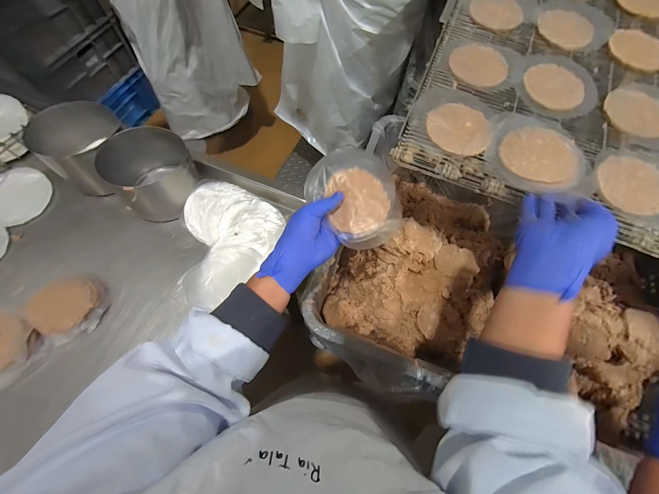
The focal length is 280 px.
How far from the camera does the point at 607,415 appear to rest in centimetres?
56.3

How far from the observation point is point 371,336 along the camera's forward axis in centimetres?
58.0

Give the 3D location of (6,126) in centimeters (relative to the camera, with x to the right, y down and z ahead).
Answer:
(-67.3, -25.1, 58.3)

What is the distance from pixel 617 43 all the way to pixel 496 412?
601 mm

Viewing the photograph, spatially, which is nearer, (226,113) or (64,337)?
(64,337)

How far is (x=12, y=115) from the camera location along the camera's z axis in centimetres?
58.9

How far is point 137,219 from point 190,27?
3.182 ft

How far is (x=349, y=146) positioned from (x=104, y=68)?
1429 mm

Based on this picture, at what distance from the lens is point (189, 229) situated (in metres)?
0.52

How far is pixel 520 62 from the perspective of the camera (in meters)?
0.44

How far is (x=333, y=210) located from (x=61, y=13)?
1.67 meters

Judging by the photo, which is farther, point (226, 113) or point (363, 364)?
point (226, 113)

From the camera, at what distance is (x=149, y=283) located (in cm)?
49.7

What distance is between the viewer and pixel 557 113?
0.41 m

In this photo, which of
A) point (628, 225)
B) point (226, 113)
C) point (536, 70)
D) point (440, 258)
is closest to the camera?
point (628, 225)

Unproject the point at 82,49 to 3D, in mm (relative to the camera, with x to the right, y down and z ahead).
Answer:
(-1143, -913, 1295)

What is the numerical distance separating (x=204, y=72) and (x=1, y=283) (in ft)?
3.61

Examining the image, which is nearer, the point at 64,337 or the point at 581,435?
the point at 581,435

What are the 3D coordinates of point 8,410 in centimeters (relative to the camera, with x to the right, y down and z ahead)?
(-47.8, 24.3, 41.6)

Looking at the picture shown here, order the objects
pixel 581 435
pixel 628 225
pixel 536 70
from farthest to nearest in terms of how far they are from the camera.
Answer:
1. pixel 536 70
2. pixel 628 225
3. pixel 581 435

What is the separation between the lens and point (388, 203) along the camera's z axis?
37.6cm

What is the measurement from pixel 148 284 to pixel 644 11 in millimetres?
983

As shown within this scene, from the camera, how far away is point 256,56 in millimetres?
2013
